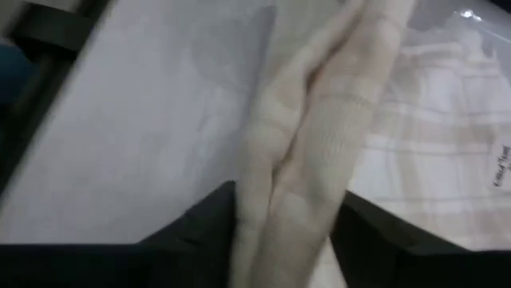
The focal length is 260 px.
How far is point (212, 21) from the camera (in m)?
0.186
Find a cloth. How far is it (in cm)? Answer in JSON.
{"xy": [311, 116], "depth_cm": 11.3}
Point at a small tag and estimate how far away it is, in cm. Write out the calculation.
Pixel: (499, 160)
Edges: (499, 138), (499, 190)
Size in the image = 190 - 138 = 52 px
True size ≈ 4.9 cm
Distance = focal length × true size / size in the image = 260 × 4.9 / 52 = 24.5 cm
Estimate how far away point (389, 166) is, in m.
0.192
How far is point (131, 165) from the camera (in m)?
0.148
